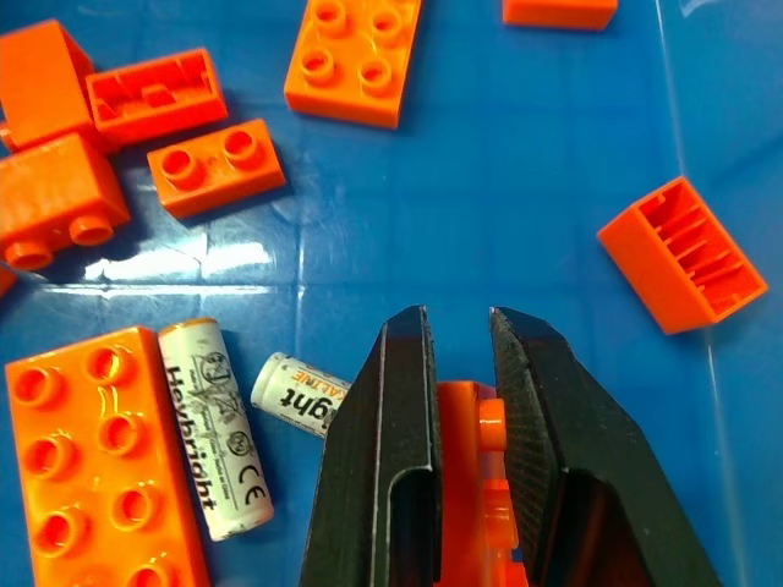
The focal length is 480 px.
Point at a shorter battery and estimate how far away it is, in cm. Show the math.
Pixel: (300, 394)
Edges: (286, 420), (310, 367)
Apparent span = √((310 − 286)² + (420 − 367)²) = 58 px
Real span ≈ 1.3 cm
Depth = focal length × real span / apparent span = 480 × 1.3 / 58 = 10.8 cm
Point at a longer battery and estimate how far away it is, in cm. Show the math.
Pixel: (215, 428)
Edges: (184, 323), (244, 530)
Apparent span = √((244 − 184)² + (530 − 323)²) = 216 px
Real span ≈ 4.7 cm
Depth = focal length × real span / apparent span = 480 × 4.7 / 216 = 10.4 cm
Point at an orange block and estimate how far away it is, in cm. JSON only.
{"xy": [472, 423], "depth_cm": 8.7}
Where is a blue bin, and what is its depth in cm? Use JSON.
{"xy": [491, 221], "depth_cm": 13.3}
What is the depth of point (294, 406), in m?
0.11
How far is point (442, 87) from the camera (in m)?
0.14
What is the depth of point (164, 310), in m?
0.12
